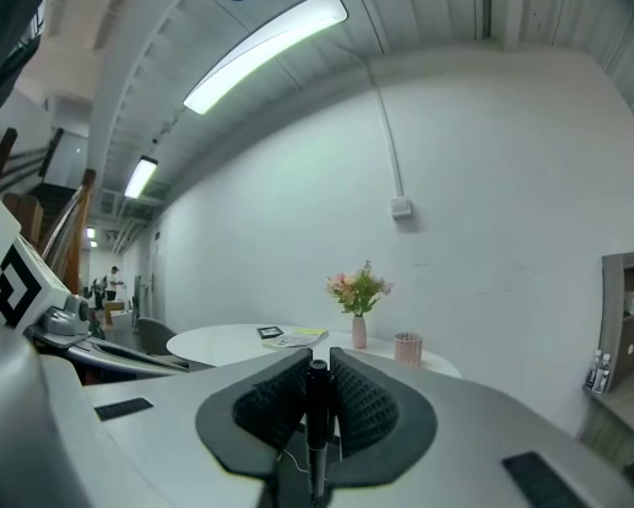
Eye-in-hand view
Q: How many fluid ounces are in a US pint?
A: There are 16 US fluid ounces in a US pint.
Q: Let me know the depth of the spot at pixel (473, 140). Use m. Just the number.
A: 0.657
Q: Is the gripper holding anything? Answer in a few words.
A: No, it's holding nothing.
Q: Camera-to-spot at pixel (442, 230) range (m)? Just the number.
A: 0.729
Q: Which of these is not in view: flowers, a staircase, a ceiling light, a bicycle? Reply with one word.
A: Bicycle
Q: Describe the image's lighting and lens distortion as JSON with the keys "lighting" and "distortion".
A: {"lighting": "bright indoor ceiling lights", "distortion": "strong wide-angle curving"}
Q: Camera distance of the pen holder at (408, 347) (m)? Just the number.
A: 0.471
